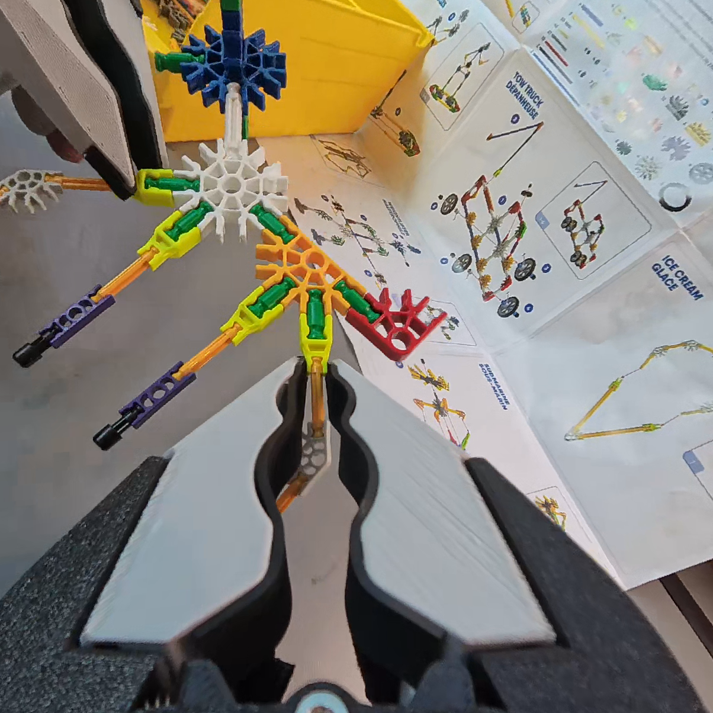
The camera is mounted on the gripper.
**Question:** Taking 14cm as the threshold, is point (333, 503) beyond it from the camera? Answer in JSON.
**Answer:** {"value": true}

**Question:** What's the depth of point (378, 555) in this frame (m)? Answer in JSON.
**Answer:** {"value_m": 0.073}

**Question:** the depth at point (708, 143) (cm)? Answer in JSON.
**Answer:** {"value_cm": 33.8}

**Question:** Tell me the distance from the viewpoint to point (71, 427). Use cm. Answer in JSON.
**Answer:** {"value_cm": 16.4}

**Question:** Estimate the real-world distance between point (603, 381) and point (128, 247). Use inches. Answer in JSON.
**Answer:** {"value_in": 12.4}

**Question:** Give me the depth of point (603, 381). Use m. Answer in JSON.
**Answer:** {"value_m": 0.349}

